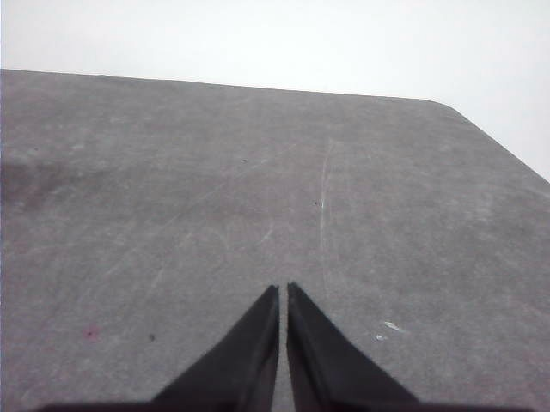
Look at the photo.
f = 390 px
pixel (207, 47) to pixel (70, 38) dist (centimetres) ... 22
pixel (222, 100) camera range (centimetres) ... 62
direct distance pixel (348, 237)–pixel (98, 30) (centimetres) ... 55
